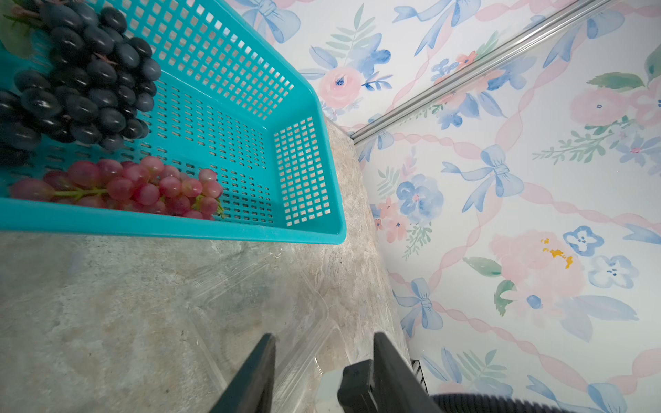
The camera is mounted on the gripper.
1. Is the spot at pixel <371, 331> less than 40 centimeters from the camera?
nope
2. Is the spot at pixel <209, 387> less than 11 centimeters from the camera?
nope
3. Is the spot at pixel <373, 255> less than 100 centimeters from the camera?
yep
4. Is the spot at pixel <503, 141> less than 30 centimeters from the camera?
nope
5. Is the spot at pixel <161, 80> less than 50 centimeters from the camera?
yep
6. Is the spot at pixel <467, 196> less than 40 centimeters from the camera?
nope
